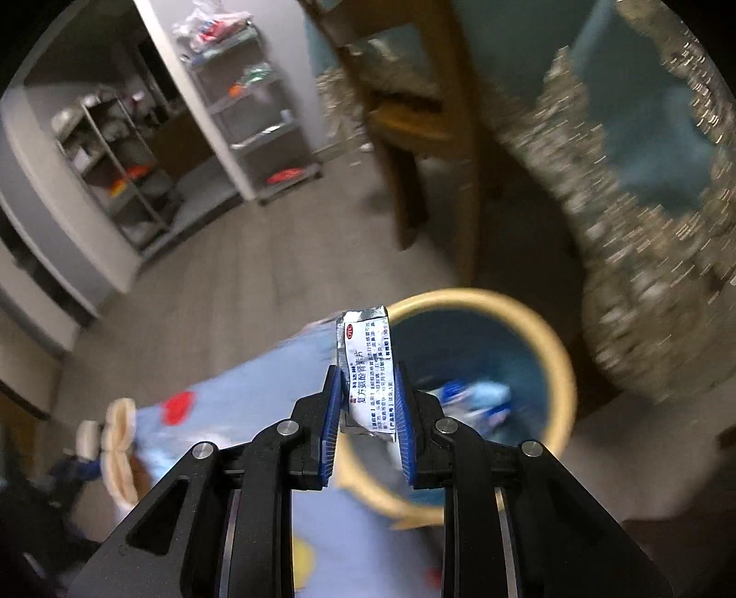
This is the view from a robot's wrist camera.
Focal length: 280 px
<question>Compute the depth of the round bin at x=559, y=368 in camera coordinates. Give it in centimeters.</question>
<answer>23.6 cm</answer>
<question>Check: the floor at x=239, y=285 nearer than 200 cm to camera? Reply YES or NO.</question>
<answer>YES</answer>
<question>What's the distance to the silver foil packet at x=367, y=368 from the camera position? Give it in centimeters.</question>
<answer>12.0 cm</answer>
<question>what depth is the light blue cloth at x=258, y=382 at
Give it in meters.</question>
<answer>0.369 m</answer>
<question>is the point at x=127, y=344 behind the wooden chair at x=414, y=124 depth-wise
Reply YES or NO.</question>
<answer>YES</answer>
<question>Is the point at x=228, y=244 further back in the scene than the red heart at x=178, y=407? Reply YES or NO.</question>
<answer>YES</answer>
